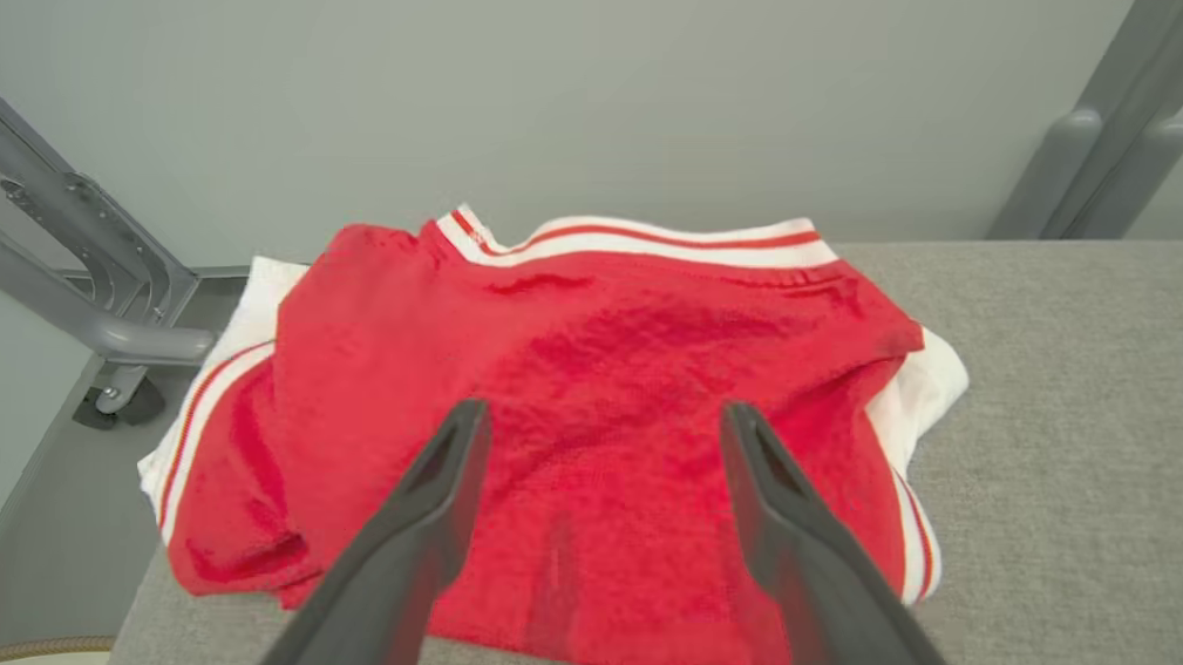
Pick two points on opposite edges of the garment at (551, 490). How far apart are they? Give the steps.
Real size ≈ 13.3 cm
Endpoints: (545, 655), (561, 221)
Size in the image = √((561 - 545)² + (655 - 221)²) = 434 px
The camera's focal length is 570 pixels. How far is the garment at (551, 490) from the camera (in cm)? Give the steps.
Distance from the camera = focal length × real size / size in the image = 570 × 13.3 / 434 = 17.5 cm
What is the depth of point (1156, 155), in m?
0.449
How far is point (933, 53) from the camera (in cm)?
41.9
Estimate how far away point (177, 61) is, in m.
0.490
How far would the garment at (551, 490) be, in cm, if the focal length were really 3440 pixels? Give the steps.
Distance from the camera = focal length × real size / size in the image = 3440 × 13.3 / 434 = 105.4 cm
